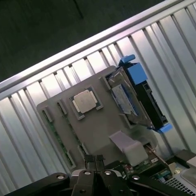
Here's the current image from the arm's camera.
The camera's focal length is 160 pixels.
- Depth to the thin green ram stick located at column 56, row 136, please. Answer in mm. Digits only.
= 340
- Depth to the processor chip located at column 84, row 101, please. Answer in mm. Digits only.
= 355
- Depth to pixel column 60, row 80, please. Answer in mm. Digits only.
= 375
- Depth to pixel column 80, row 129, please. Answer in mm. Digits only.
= 364
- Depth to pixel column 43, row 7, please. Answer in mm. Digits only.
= 1221
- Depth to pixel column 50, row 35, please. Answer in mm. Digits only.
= 1210
